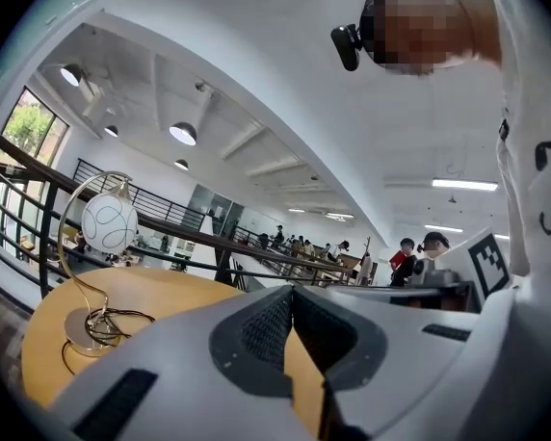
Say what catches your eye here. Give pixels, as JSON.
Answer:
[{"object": "table", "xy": [151, 302]}, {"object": "lamp", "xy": [108, 223]}]

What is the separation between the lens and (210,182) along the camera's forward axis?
536.4 cm

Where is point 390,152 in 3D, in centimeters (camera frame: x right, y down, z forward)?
(232.6, -138.5, 228.5)

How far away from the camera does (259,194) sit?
21.209ft

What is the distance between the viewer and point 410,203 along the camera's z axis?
3247 millimetres

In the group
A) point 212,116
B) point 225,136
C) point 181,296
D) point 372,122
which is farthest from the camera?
point 225,136

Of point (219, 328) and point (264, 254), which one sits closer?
point (219, 328)

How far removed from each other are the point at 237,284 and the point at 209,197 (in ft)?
11.626

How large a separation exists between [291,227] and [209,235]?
16.938 feet

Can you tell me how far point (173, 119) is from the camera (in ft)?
11.584

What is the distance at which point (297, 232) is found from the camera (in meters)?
5.955

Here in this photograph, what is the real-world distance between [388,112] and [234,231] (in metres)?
6.032

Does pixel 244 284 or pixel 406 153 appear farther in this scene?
pixel 244 284

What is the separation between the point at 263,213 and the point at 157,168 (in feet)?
14.886

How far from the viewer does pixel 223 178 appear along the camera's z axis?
5628mm

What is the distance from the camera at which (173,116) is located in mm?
3415

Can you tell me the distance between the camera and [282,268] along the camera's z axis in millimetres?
4157

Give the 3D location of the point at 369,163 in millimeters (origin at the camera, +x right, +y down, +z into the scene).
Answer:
(1864, -1147, 2452)
